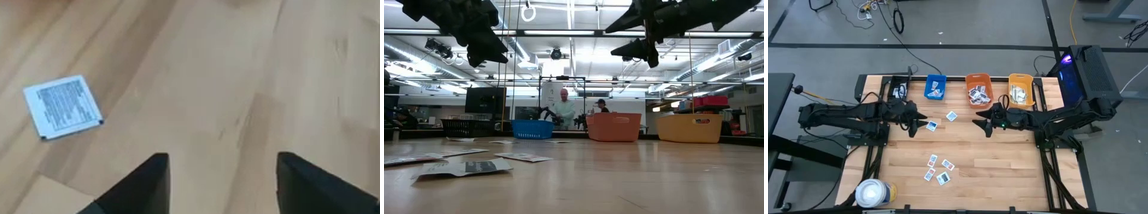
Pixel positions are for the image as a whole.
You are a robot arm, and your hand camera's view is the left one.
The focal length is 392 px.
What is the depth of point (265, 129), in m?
0.36
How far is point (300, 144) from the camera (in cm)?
36.1
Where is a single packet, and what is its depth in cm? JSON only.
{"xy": [63, 107], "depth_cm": 30.9}
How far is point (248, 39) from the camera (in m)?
0.42
